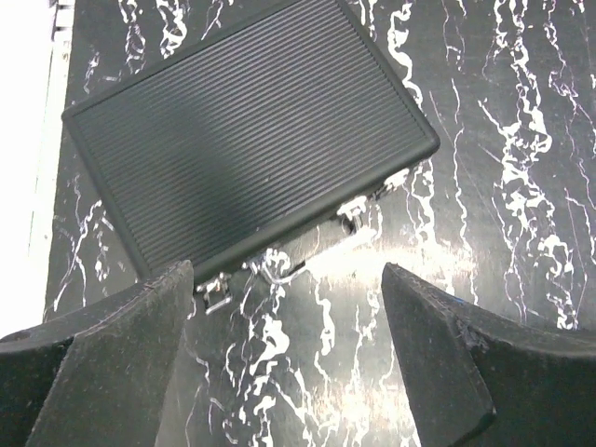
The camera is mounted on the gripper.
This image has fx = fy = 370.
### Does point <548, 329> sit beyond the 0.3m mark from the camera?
Yes.

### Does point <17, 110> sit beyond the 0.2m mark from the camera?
Yes.

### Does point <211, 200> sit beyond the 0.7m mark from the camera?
No.

